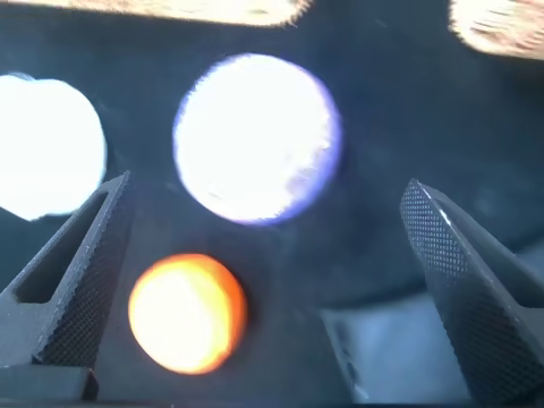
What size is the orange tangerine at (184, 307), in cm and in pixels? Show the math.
Physical size ≈ 7.7 cm
Edges: (146, 269), (231, 354)
Size in the image = sqrt((231 - 146)^2 + (354 - 269)^2) = 120 px
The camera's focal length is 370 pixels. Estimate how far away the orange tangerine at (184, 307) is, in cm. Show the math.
Depth = focal length * physical size / size in the image = 370 * 7.7 / 120 = 23.7 cm
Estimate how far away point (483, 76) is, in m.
0.214
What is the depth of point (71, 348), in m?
0.083
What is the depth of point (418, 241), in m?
0.115
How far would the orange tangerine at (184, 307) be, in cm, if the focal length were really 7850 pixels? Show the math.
Depth = focal length * physical size / size in the image = 7850 * 7.7 / 120 = 503.7 cm
